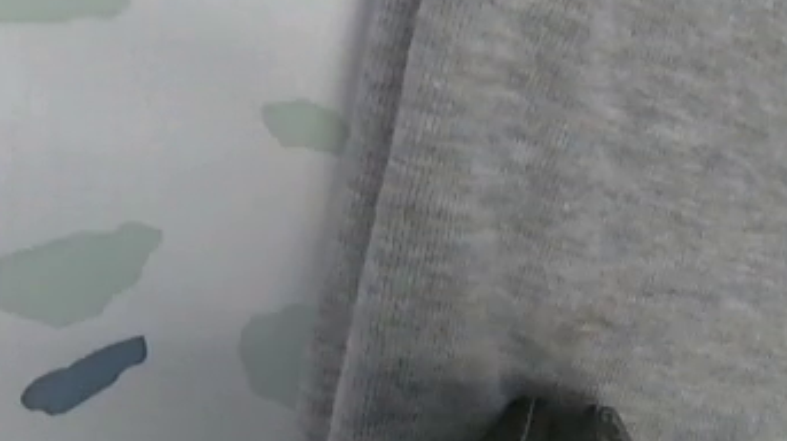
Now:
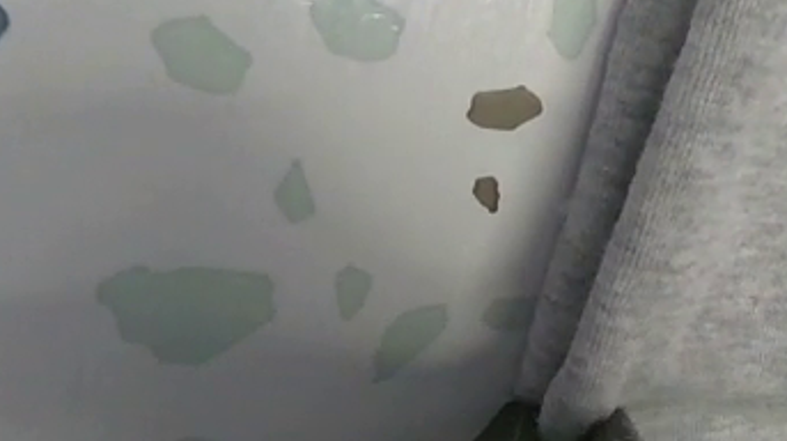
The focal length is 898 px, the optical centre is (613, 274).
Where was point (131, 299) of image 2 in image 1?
out of view
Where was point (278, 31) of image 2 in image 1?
out of view
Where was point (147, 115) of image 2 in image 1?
out of view
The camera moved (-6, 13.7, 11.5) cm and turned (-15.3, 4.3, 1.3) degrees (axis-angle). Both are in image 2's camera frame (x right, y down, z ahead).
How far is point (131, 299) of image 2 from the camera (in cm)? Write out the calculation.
In image 1: out of view, so can't triangulate
Estimated depth ≈ 10.1 cm
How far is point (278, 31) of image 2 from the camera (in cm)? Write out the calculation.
In image 1: out of view, so can't triangulate
Estimated depth ≈ 9.3 cm
